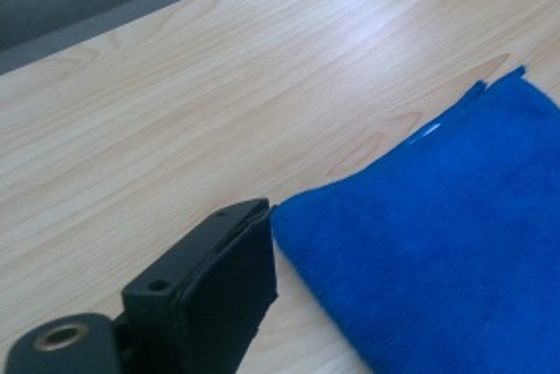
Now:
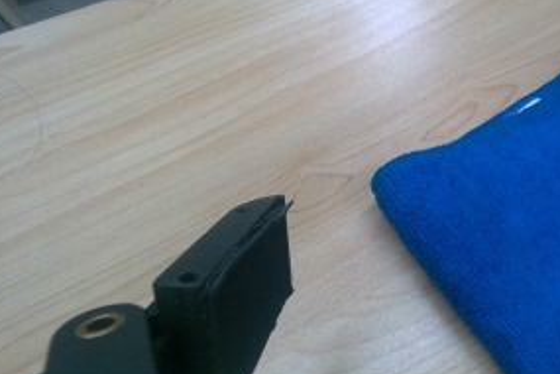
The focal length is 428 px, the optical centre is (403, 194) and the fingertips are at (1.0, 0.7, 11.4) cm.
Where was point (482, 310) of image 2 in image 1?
[363, 336]
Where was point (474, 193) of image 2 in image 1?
[365, 224]
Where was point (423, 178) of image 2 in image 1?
[313, 215]
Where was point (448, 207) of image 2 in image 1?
[337, 241]
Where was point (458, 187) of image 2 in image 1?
[348, 221]
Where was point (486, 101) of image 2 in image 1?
[391, 131]
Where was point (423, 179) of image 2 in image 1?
[312, 216]
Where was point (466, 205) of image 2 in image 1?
[355, 237]
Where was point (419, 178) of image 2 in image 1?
[309, 215]
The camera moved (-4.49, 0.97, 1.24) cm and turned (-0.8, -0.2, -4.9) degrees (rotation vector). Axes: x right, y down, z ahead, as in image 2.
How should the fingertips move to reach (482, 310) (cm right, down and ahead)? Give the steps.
Match in image 1: (363, 336)
Lens distortion: small
With the camera's turn undone = (363, 336) rotated by (0.8, 0.2, 4.9) degrees = (353, 326)
Disparity in x = 353 − 482 = -129 px
Pixels from centre = 353 − 403 = -50 px
Depth = (focal length × move right − pixels from centre × move ahead) ÷ disparity = (428 × (-4.49) − (-50) × 1.24) ÷ (-129) = (-1921.72 − (-62)) ÷ (-129) = -1859.72 ÷ (-129) = 14.4 cm
Right of the camera = (x − centre x) × depth ÷ focal length = (482 − 403) × 14.4 ÷ 428 = 2.7 cm
Down from the camera = (y − centre y) × depth ÷ focal length = (310 − 194) × 14.4 ÷ 428 = 3.9 cm
From the fingertips = (right, down, depth) − fingertips = (2.7, 3.9, 14.4) − (1.0, 0.7, 11.4) = (1.7, 3.2, 3.0) cm
Would the fingertips close on that exact spot? no
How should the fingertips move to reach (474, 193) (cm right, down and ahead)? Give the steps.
Match in image 1: (365, 224)
Lens distortion: small
With the camera's turn undone = (365, 224) rotated by (0.8, 0.2, 4.9) degrees = (364, 215)
Disparity in x = 364 − 474 = -110 px
Pixels from centre = 364 − 403 = -39 px
Depth = (focal length × move right − pixels from centre × move ahead) ÷ disparity = (428 × (-4.49) − (-39) × 1.24) ÷ (-110) = (-1921.72 − (-48.36)) ÷ (-110) = -1873.36 ÷ (-110) = 17.0 cm
Right of the camera = (x − centre x) × depth ÷ focal length = (474 − 403) × 17.0 ÷ 428 = 2.8 cm
Down from the camera = (y − centre y) × depth ÷ focal length = (193 − 194) × 17.0 ÷ 428 = 0.0 cm
From the fingertips = (right, down, depth) − fingertips = (2.8, 0.0, 17.0) − (1.0, 0.7, 11.4) = (1.8, -0.7, 5.6) cm
Would the fingertips close on that exact spot? no
